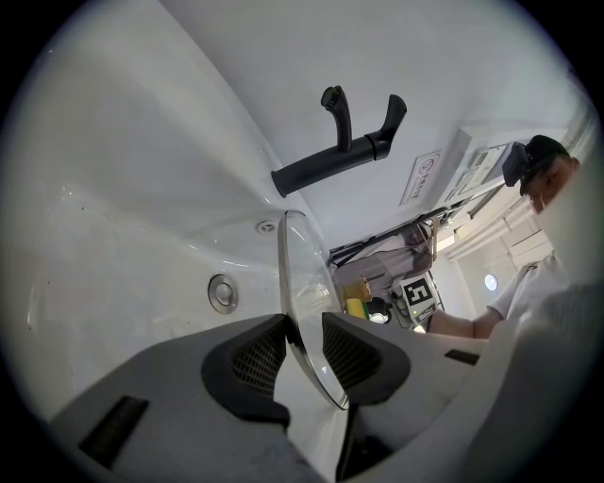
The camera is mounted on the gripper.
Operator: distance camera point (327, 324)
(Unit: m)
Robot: 0.089 m.
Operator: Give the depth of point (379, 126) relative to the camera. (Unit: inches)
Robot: 9.1 in.
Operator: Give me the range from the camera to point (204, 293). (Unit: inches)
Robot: 6.3 in.
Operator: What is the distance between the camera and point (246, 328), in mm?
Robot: 71 mm.
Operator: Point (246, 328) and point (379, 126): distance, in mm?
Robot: 392 mm.
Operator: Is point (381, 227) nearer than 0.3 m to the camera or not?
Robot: No.
